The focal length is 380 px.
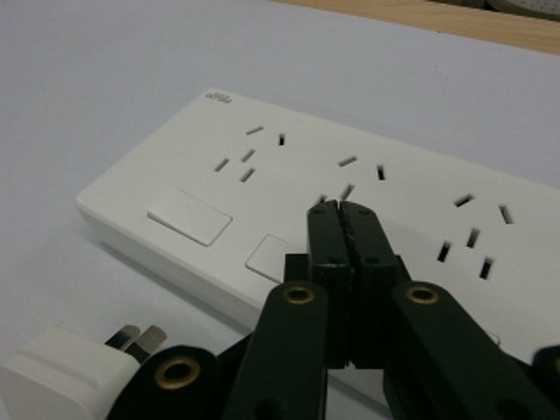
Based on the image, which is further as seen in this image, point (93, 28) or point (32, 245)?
point (93, 28)

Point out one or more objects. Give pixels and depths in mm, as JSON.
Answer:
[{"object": "white power strip", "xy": [426, 217], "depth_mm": 122}, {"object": "white plug", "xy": [58, 377], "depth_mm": 93}]

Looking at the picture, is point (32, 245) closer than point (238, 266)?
No

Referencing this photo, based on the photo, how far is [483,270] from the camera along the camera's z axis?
108 mm

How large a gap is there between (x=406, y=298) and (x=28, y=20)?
16.09 inches

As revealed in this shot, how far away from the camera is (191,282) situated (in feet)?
0.427

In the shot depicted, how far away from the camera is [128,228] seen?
0.448 ft

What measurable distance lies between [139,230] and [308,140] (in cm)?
7.2

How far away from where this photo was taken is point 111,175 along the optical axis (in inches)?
6.13

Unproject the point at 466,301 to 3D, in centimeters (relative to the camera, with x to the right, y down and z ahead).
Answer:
(5.1, 2.5, 10.1)

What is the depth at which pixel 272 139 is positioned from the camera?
0.516ft

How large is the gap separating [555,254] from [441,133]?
0.093m

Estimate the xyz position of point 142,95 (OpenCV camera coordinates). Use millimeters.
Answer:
(-84, -71, 240)

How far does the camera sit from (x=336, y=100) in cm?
21.2

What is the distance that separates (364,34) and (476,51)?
0.075 metres

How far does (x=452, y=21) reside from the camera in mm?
297

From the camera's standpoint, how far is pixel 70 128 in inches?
8.89
